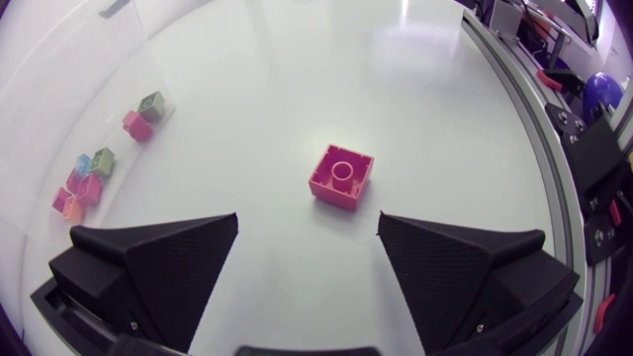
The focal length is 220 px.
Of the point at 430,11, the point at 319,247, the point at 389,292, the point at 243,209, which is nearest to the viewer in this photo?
the point at 389,292

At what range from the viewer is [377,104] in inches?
7.73

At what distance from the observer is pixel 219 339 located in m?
0.103

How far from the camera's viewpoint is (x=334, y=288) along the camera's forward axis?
118mm

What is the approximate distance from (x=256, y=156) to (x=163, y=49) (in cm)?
46.3

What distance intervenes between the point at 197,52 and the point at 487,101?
446 millimetres

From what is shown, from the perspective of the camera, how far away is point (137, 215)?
163 mm

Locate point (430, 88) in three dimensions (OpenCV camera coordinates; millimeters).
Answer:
(130, -77, 202)

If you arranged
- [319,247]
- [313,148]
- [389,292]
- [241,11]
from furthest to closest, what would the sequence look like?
[241,11]
[313,148]
[319,247]
[389,292]

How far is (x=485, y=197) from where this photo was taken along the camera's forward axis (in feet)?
0.427

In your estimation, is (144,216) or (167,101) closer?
(144,216)

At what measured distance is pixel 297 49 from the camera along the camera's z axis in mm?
274

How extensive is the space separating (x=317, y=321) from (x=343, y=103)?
178 millimetres

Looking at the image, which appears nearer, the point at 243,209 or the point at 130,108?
the point at 243,209

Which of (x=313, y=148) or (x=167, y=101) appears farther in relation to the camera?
(x=167, y=101)

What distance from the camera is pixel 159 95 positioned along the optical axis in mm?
210

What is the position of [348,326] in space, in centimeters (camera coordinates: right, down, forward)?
(2.4, 9.6, 10.2)

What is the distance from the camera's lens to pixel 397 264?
8.5 centimetres

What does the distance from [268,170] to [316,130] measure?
5.3 cm

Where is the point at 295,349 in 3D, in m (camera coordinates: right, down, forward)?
(-0.007, 0.111, 0.097)

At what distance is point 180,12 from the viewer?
0.644 meters

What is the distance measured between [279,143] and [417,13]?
39.7 centimetres

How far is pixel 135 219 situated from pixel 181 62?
0.292 m
